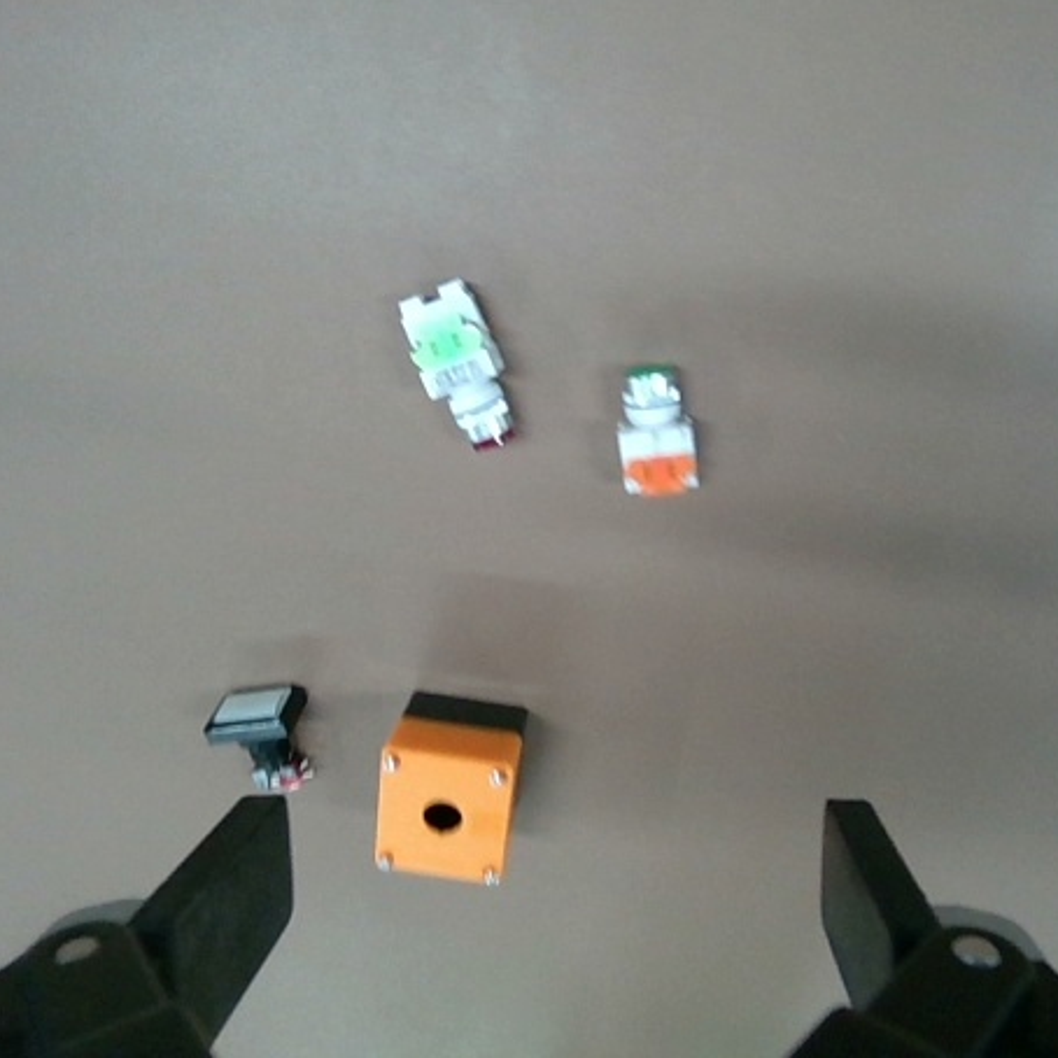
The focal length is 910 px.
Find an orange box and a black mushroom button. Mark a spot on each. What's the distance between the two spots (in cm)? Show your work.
Orange box: pixel (448, 788), depth ≈ 48.3 cm
Black mushroom button: pixel (259, 723), depth ≈ 51.6 cm
Offset across the image ≈ 11.8 cm
Depth offset = 51.6 - 48.3 = 3.3 cm
Straight-line distance = √(offset across the image² + depth offset²) = √(11.8² + 3.3²) = 12.3 cm
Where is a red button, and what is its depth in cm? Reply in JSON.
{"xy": [453, 357], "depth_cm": 44.9}
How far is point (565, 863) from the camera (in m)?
0.57
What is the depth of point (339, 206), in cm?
45.6
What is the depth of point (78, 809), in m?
0.57
